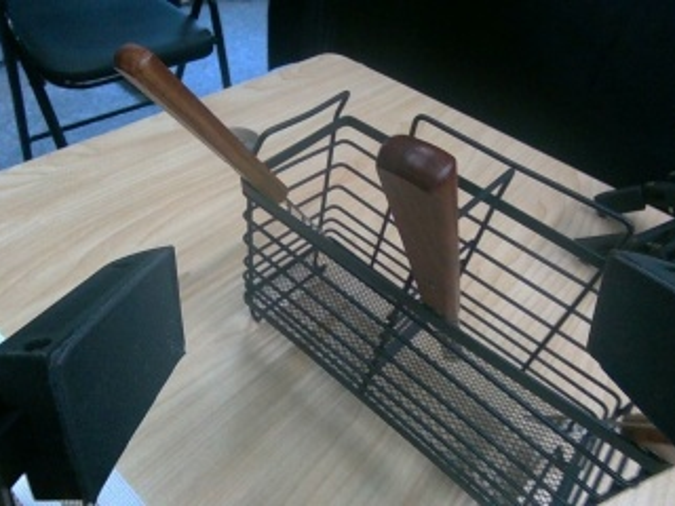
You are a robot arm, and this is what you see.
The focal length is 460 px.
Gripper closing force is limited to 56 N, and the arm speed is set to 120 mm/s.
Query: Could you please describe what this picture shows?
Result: A black wire basket holding utensils with wooden handles stands on a light wood-grain table, with black gripper fingers at the left and right edges and a dark chair in the background.
Query: Estimate, in the real 3D scene, the distance from the spot at (x=659, y=142) to the spot at (x=638, y=74).
Result: 170 millimetres
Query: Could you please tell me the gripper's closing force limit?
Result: 56 N
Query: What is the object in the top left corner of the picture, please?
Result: A dark chair
Query: Can you tell how far the slim handle located at (x=197, y=117) is from the camera?
Result: 164 millimetres
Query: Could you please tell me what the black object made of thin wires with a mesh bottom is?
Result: A wire basket
Query: The spot at (x=475, y=60) from the slim handle located at (x=197, y=117), distance?
Result: 1355 millimetres
